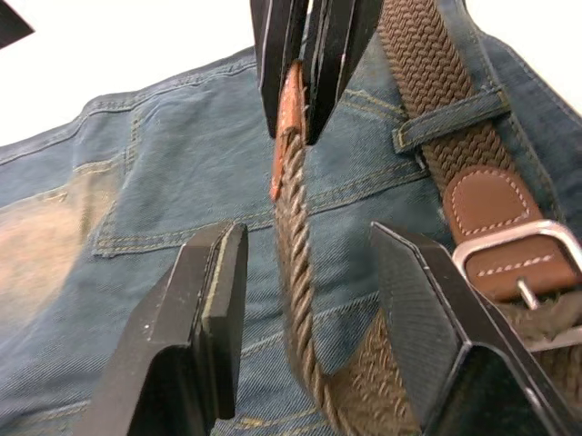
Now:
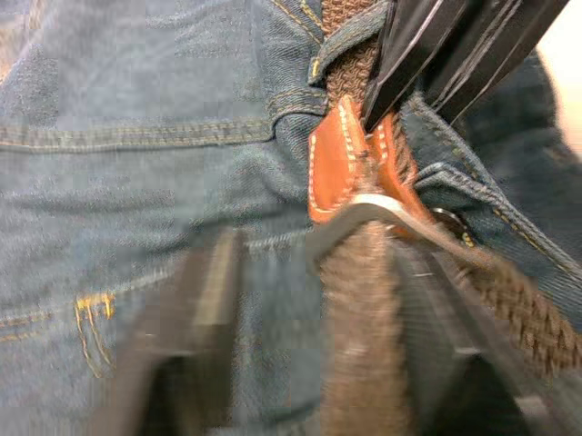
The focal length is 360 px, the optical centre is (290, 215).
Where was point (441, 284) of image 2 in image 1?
on the gripper
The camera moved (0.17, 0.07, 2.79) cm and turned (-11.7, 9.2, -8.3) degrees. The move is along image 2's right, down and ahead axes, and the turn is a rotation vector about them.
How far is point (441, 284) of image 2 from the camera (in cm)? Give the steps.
Match in image 1: it moves with the camera, so can't triangulate
Depth by eye ≈ 7.3 cm
